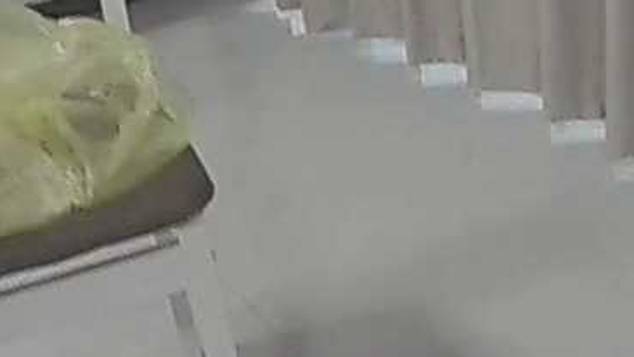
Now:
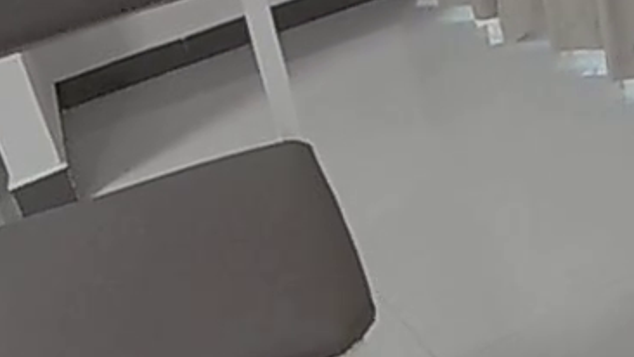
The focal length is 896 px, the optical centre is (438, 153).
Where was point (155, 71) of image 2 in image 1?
out of view
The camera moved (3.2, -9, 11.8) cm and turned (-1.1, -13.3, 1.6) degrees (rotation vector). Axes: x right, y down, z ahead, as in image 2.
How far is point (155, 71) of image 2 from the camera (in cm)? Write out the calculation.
In image 1: out of view, so can't triangulate
Depth by eye ≈ 275.8 cm
